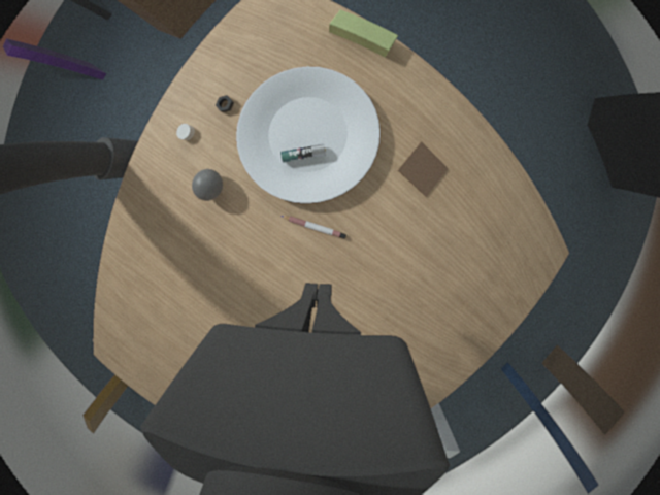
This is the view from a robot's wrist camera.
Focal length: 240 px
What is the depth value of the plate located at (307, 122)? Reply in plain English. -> It's roughly 0.334 m from the lens.
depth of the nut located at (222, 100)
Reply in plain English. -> Depth: 0.314 m.
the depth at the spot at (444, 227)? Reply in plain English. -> Looks like 0.390 m.
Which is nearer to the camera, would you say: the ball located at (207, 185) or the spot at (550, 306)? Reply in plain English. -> The ball located at (207, 185) is the nearer one.
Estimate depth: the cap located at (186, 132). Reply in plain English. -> The cap located at (186, 132) sits about 0.317 m away.
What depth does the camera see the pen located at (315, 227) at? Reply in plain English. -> Approximately 0.376 m.
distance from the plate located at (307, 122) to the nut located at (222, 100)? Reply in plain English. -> Roughly 0.149 m in a straight line.
